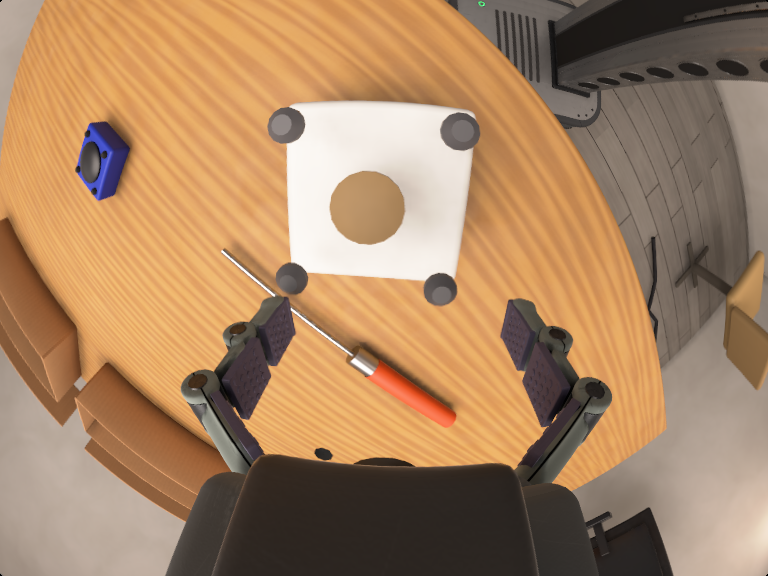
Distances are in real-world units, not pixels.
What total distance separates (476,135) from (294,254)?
5.57 inches

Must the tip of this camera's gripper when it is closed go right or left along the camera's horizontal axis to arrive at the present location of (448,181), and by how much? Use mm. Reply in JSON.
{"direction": "right", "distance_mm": 33}

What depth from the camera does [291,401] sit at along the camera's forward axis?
0.40m

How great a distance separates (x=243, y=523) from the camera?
0.02 meters

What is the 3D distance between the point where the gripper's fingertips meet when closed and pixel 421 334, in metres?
0.20

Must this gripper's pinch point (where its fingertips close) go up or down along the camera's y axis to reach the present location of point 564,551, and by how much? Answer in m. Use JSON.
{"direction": "down", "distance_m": 0.029}

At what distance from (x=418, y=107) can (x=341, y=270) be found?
0.392 feet

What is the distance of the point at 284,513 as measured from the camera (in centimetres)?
2.1

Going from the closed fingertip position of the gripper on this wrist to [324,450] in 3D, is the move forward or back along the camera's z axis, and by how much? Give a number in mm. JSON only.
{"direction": "back", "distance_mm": 109}

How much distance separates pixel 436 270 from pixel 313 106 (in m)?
0.14

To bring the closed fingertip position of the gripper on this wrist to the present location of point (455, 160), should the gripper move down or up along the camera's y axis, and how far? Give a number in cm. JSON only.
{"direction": "up", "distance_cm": 9.2}

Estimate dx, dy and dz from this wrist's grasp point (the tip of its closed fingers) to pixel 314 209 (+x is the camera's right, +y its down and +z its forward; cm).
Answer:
(-5.2, -6.5, 4.1)

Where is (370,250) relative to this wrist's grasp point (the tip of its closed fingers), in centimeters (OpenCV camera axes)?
(-1.6, -3.9, 5.3)

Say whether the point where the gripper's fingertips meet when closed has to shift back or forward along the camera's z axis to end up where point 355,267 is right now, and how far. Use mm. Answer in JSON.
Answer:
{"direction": "forward", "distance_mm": 59}

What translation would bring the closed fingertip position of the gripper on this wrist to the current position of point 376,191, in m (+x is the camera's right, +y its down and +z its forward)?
(-0.010, -0.058, -0.014)

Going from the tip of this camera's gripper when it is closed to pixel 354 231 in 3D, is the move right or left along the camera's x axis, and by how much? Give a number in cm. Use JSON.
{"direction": "left", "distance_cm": 2.1}

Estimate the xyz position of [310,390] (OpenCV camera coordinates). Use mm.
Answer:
(-106, 147, 388)

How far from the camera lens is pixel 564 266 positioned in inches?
11.07

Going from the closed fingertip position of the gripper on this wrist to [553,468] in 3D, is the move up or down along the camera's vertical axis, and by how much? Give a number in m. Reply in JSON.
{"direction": "down", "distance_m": 0.035}

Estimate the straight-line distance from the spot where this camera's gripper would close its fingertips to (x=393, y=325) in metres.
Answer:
0.19
